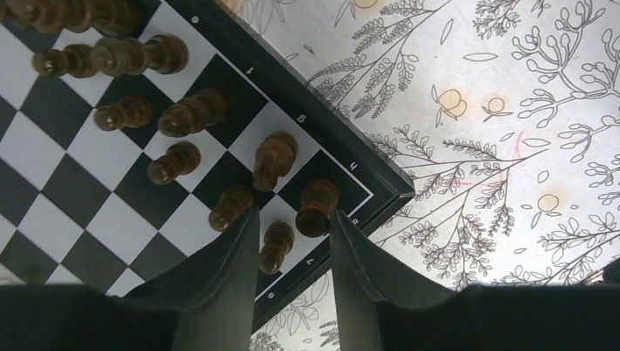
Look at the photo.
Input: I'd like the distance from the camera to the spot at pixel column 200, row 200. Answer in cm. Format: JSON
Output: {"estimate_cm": 18.9}
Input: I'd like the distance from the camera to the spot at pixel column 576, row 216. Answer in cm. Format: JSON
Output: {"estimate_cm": 18.1}
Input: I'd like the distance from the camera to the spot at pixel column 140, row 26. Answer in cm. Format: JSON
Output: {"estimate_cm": 16.5}
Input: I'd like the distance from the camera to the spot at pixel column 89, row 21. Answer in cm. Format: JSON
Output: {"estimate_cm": 13.7}
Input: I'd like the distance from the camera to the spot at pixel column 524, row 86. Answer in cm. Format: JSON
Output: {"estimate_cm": 16.5}
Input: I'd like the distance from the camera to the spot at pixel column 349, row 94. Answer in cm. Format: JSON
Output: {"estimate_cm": 17.8}
